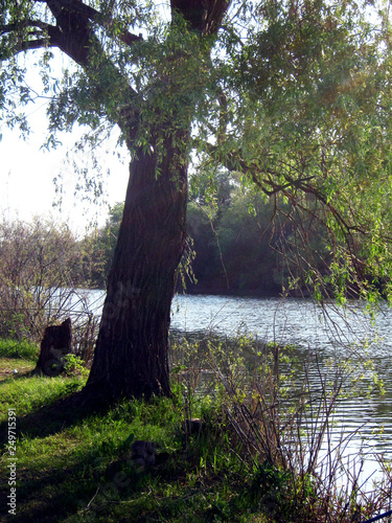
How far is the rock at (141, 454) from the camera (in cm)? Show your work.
Edges: (130, 453), (156, 453)
Actual span ≈ 22.4 cm
Span in the image = 156 - 130 = 26 px
Focal length ≈ 530 px
Distance = focal length · actual span / span in the image = 530 · 22.4 / 26 = 456.6 cm
